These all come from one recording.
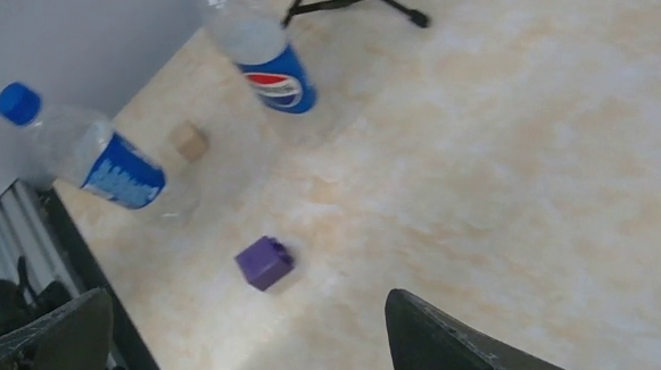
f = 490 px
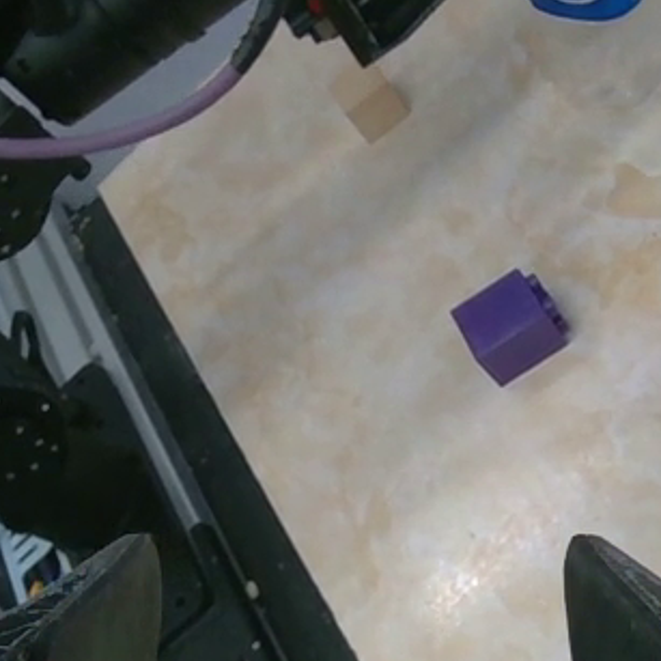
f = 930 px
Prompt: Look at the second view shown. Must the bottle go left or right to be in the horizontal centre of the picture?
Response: left

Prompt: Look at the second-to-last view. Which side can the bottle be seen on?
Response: left

